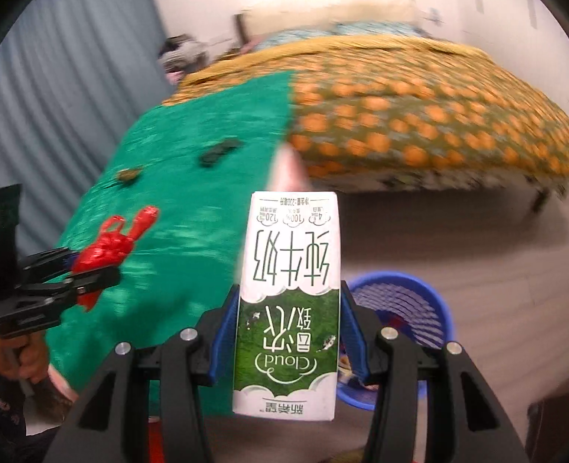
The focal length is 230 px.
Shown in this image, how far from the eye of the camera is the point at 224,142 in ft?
1.212

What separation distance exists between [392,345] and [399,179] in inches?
24.66

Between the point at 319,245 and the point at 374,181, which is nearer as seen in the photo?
the point at 319,245

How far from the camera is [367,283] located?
40.9 cm

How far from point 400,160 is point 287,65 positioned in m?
0.617

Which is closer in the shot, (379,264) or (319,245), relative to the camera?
(319,245)

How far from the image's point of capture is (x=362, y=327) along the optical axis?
0.081 m

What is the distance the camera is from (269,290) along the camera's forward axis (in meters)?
0.102

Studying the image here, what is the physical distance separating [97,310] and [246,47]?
2.352m

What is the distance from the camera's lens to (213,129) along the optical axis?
0.471 meters

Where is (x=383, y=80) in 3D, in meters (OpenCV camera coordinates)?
(0.245, -0.377, 0.437)

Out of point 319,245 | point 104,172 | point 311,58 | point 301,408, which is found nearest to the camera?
point 301,408

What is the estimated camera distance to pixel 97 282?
0.414 feet

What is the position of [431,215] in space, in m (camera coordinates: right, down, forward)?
(0.536, -0.061, 0.709)

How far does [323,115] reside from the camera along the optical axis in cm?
46.5

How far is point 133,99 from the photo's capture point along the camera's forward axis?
4.299 ft

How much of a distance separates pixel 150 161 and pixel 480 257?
1.024 m

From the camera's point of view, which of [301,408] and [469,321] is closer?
[301,408]

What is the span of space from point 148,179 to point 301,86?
0.431 meters

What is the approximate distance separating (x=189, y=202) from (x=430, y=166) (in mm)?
494

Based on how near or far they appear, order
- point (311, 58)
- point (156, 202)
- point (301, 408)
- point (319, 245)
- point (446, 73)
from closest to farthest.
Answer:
point (301, 408) < point (319, 245) < point (156, 202) < point (446, 73) < point (311, 58)

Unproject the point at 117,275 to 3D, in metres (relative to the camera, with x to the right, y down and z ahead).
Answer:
(-0.133, 0.034, 0.144)

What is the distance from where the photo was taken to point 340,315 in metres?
0.098
